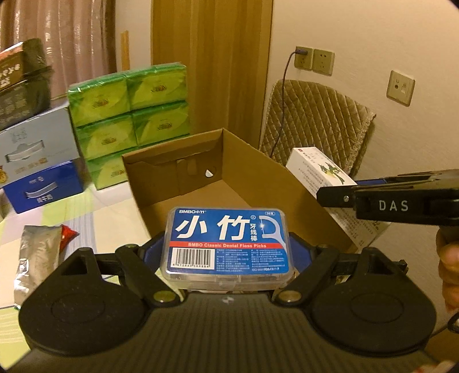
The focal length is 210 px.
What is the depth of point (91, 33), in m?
0.862
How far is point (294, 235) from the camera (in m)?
0.132
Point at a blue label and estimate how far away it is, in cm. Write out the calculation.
Location: (211, 241)
Opposite edges: (170, 240), (285, 243)
Size in pixels = sqrt((285 - 170)^2 + (243 - 240)^2) = 115 px
Physical size: about 7.3 cm
Depth = focal length * physical size / size in pixels = 210 * 7.3 / 115 = 13.3 cm
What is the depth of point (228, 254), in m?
0.123
